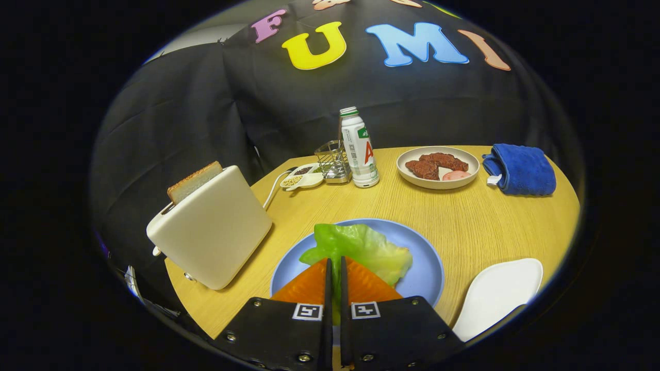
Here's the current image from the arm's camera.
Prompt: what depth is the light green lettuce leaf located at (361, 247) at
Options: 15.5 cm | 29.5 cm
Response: 15.5 cm

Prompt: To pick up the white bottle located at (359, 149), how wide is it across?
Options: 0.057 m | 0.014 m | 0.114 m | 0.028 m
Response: 0.057 m

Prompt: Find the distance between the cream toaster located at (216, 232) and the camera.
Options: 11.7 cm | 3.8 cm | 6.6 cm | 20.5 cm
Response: 20.5 cm

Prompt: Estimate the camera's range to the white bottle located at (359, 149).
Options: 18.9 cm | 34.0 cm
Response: 34.0 cm

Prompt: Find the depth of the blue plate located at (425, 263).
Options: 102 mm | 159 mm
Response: 159 mm

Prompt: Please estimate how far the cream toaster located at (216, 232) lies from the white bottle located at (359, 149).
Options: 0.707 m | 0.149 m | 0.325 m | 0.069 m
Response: 0.325 m

